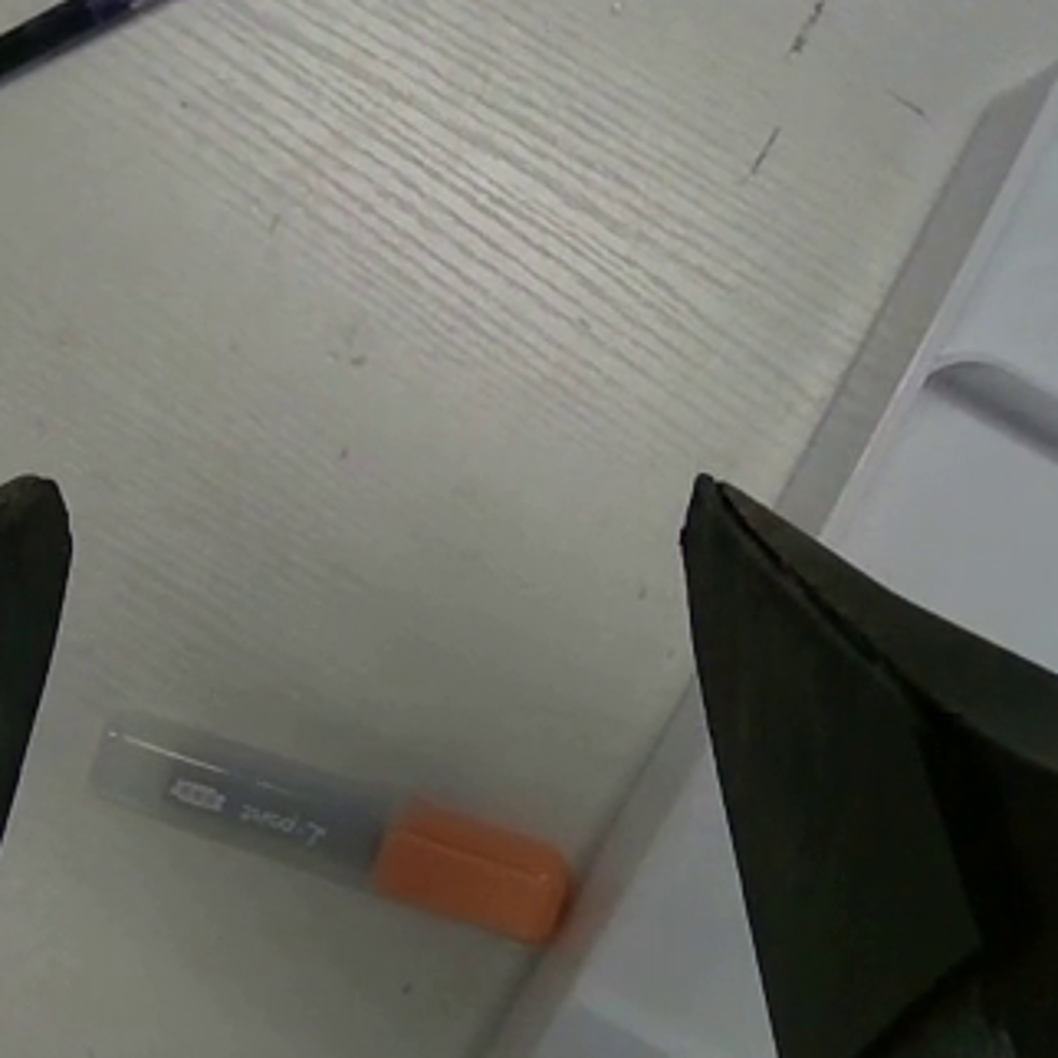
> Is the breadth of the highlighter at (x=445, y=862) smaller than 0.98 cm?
No
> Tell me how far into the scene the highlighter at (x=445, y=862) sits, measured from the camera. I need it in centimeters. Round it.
~31 cm
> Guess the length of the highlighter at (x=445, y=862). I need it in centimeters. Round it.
~12 cm
